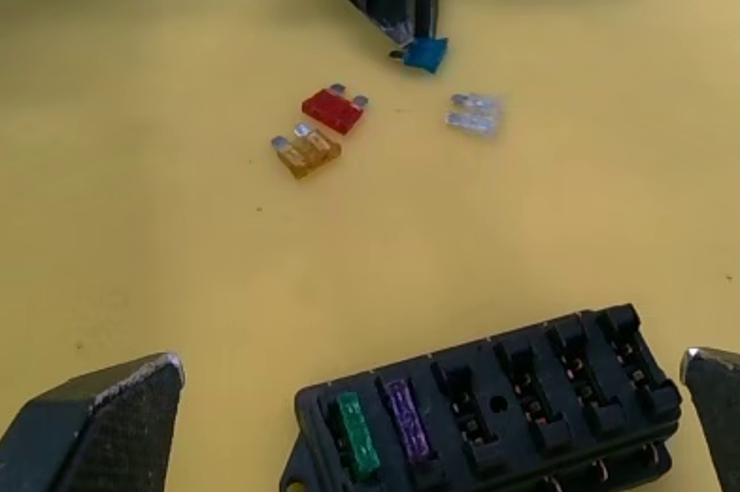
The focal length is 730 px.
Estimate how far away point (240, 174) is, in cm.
24.0
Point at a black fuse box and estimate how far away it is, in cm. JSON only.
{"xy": [438, 449], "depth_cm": 17.4}
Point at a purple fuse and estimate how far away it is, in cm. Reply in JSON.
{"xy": [401, 402], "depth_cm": 17.5}
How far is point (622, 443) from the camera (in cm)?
18.0
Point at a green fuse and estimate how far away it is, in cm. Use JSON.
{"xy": [352, 410], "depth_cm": 17.3}
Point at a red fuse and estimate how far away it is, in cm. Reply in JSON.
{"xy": [325, 108], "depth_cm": 25.0}
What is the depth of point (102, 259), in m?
0.221
